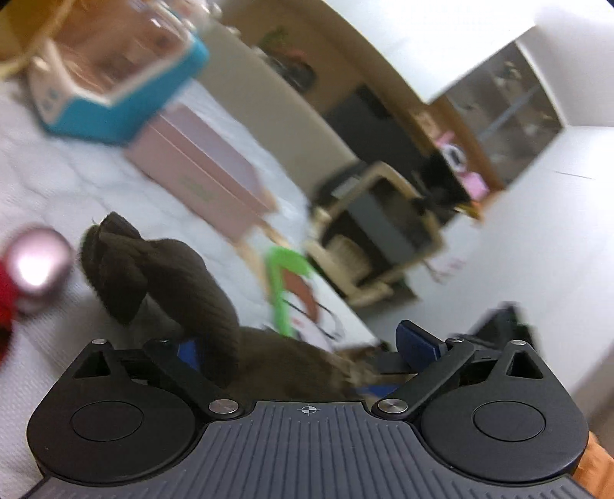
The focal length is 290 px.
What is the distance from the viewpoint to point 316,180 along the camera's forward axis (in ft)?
4.555

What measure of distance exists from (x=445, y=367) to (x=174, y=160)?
0.330 meters

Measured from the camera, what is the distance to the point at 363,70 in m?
1.541

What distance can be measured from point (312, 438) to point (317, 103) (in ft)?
6.428

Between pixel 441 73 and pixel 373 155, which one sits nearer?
pixel 441 73

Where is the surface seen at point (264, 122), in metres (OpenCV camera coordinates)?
(-0.208, -0.653, 1.299)

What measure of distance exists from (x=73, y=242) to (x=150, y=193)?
13.8cm

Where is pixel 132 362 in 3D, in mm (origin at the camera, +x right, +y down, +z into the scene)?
(-57, 36, 77)

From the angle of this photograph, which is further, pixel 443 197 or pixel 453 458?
pixel 443 197

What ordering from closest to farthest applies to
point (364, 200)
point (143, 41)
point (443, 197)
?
point (143, 41) < point (443, 197) < point (364, 200)

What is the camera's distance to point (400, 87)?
138.3 cm

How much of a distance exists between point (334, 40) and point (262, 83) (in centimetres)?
70.0

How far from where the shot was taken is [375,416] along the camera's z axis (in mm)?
58

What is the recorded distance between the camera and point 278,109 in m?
1.285

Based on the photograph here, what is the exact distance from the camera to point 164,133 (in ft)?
0.908

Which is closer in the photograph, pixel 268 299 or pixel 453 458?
pixel 453 458

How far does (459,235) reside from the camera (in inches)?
65.67

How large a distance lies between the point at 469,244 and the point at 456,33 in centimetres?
137.6

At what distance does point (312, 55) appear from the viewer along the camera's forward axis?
5.223ft

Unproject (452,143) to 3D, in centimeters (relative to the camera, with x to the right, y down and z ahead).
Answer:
(105.0, -80.0, 176.0)

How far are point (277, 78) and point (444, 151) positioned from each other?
1.236m

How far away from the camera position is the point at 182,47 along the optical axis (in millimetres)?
230

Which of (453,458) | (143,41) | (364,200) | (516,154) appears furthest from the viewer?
(516,154)
